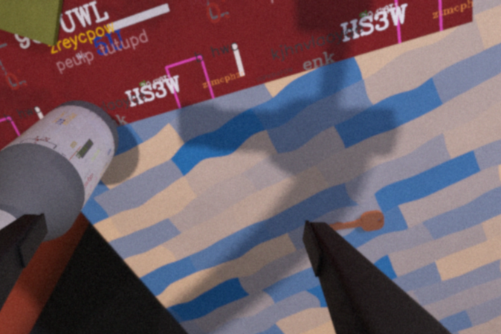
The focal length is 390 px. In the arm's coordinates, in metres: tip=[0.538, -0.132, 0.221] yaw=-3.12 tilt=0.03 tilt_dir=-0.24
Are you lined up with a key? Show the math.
Key: pixel (364, 222)
Where the gripper would land: (201, 84)
Error right in the image ~ 0.147 m
Error up in the image ~ -0.118 m
Image right, in the arm's axes = (cos(yaw), sin(yaw)) = (cos(-3.12), sin(-3.12)) = (-1.000, -0.022)
Image up, in the arm's axes = (-sin(yaw), cos(yaw)) = (0.022, -1.000)
Move = error right * image right + error up * image up = 0.147 * (-1.000, -0.022) + (-0.118) * (0.022, -1.000) = (-0.150, 0.115) m
Goal = tip + move = (0.538, -0.132) + (-0.150, 0.115) = (0.388, -0.017) m
Length of the move = sqrt((-0.150)**2 + 0.115**2) = 0.189 m
Lined up (within 0.02 m)? 0.189 >= 0.02, so no
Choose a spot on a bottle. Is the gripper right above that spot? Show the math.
Bottle: pixel (43, 172)
Where the gripper would land: (201, 84)
Error right in the image ~ -0.085 m
Error up in the image ~ -0.024 m
Image right, in the arm's axes = (cos(yaw), sin(yaw)) = (cos(-3.12), sin(-3.12)) = (-1.000, -0.022)
Image up, in the arm's axes = (-sin(yaw), cos(yaw)) = (0.022, -1.000)
Move = error right * image right + error up * image up = -0.085 * (-1.000, -0.022) + (-0.024) * (0.022, -1.000) = (0.084, 0.026) m
Goal = tip + move = (0.538, -0.132) + (0.084, 0.026) = (0.622, -0.106) m
Length of the move = sqrt(0.084**2 + 0.026**2) = 0.088 m
Lined up (within 0.02 m)? 0.088 >= 0.02, so no
